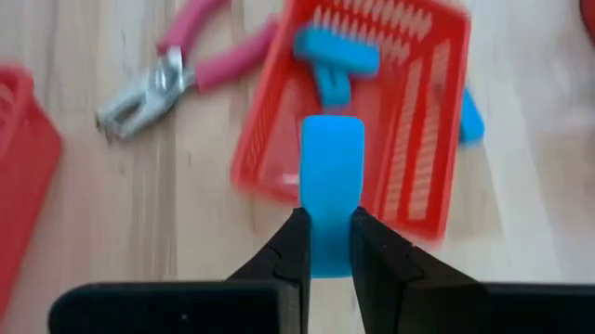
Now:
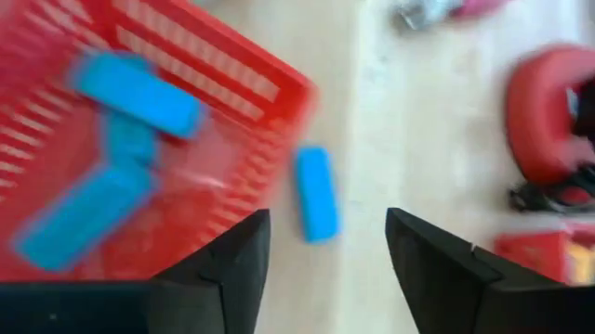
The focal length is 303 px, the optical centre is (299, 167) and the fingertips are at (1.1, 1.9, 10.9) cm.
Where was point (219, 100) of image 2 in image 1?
[382, 50]
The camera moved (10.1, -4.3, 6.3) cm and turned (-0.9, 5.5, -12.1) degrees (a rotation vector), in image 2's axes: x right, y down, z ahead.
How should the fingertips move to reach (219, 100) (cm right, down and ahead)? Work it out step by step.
Same point in image 1: (382, 50)
Lens distortion: small
With the camera's turn undone = (382, 50) rotated by (0.9, -5.5, 12.1) degrees = (375, 64)
Disparity in x = 375 - 219 = 156 px
Pixels from centre = 375 - 299 = 76 px
Depth = (focal length · move right - pixels from centre · move ahead) / disparity = (303 · 10.1 - 76 · 6.3) / 156 = (3060.3 - 478.8) / 156 = 2581.5 / 156 = 16.5 cm
Right of the camera = (x - centre x) · depth / focal length = (219 - 299) · 16.5 / 303 = -4.4 cm
Down from the camera = (y - centre y) · depth / focal length = (100 - 167) · 16.5 / 303 = -3.6 cm
Offset = (right, down, depth) - fingertips = (-4.4, -3.6, 16.5) - (1.1, 1.9, 10.9) = (-5.5, -5.5, 5.6) cm
Would closing now pinch that exact spot? no
